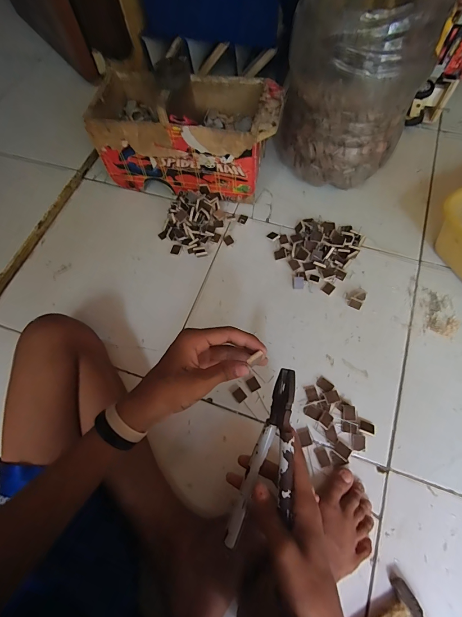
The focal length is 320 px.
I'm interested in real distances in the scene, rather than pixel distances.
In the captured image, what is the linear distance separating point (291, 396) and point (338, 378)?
21.8 centimetres

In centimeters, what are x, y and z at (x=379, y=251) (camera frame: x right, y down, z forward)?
(30.6, -11.7, 65.4)

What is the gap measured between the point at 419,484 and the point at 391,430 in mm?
81

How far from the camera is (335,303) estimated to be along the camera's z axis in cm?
60.9

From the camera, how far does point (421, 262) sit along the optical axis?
2.084 ft

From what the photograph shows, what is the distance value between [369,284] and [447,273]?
151mm

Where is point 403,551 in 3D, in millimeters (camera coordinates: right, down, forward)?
(246, 347, 454)

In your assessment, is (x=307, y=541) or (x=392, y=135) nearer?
(x=307, y=541)

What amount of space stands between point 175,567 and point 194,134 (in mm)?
675

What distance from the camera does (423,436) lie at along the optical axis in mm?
514

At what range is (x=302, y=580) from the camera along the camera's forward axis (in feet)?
0.932

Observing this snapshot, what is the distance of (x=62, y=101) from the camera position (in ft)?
2.937

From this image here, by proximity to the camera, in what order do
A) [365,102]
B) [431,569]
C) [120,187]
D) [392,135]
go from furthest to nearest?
[120,187]
[392,135]
[365,102]
[431,569]

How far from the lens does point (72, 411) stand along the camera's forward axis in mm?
474

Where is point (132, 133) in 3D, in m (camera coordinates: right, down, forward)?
(-0.190, -0.336, 0.613)

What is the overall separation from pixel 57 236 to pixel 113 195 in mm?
155

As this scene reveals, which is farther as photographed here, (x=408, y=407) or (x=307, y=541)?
(x=408, y=407)

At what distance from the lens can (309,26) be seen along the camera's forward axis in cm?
49.3

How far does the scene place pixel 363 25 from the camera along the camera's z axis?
1.514ft

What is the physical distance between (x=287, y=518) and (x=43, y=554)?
246 millimetres

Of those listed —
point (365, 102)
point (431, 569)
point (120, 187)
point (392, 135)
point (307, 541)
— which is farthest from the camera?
point (120, 187)

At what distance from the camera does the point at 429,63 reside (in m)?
0.490

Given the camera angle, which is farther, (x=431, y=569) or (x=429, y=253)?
(x=429, y=253)
